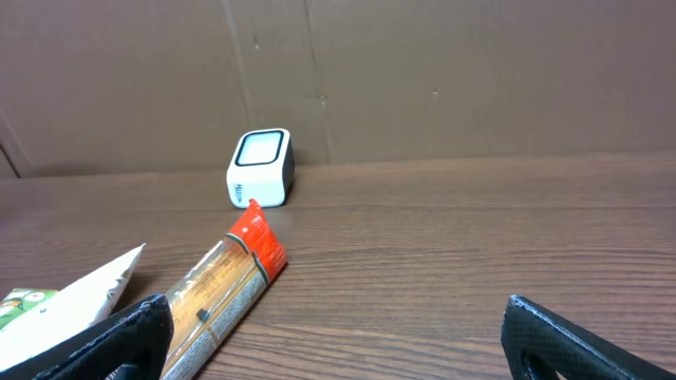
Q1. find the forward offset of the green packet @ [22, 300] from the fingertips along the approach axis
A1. 0.201 metres.

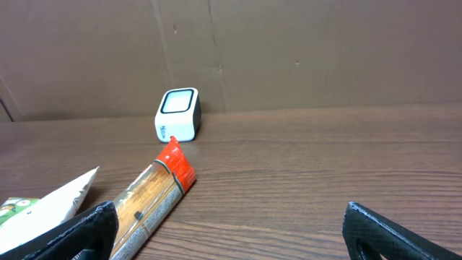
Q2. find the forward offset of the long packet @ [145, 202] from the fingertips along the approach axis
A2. 0.159 metres.

